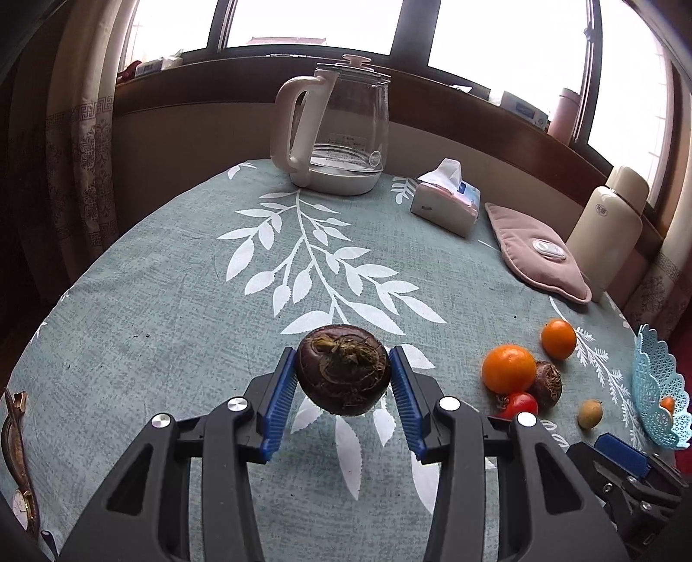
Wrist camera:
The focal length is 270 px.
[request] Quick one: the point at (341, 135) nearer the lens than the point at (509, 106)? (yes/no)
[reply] yes
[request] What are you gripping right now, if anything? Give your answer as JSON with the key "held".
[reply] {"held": "dark brown round fruit"}
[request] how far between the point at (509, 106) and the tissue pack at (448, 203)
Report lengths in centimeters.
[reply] 34.3cm
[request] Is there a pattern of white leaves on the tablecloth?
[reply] Yes, there is.
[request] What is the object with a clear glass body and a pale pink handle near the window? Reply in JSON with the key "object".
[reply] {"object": "electric kettle"}
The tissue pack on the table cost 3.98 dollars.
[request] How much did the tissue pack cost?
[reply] 3.98 dollars
